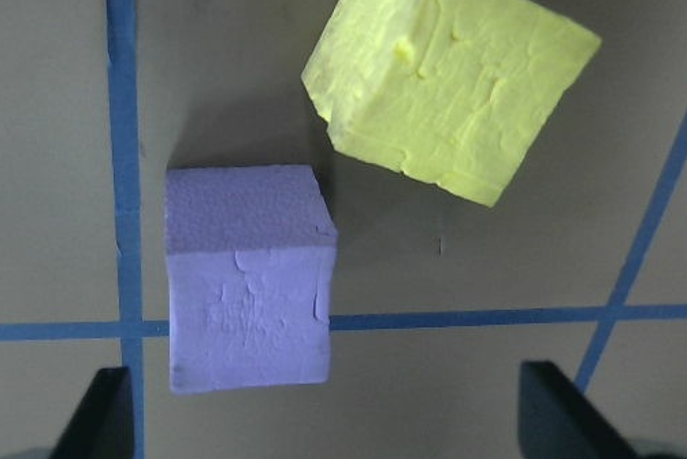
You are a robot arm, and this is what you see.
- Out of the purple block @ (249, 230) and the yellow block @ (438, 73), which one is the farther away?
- The purple block, by depth.
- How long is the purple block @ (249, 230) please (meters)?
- close to 0.081 meters
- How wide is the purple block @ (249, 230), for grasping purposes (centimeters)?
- I'd estimate 5.2 centimeters.
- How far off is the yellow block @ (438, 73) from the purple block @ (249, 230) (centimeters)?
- I get 8.1 centimeters.
